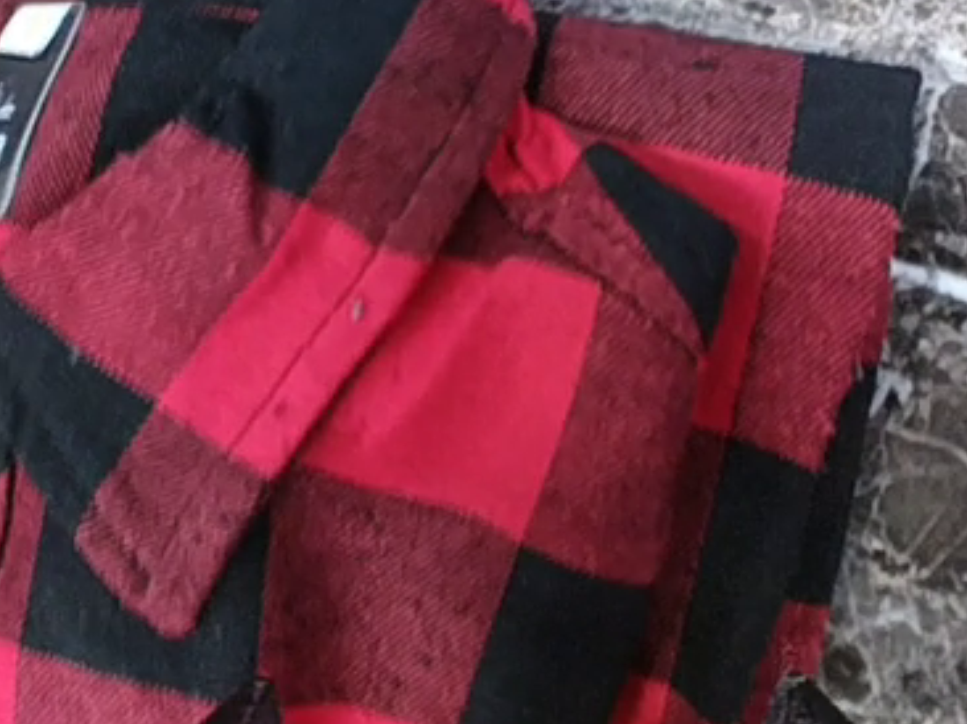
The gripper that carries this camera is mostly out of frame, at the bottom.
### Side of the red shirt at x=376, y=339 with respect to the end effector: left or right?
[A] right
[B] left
B

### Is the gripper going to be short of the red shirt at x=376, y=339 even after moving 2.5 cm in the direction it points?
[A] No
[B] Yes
B

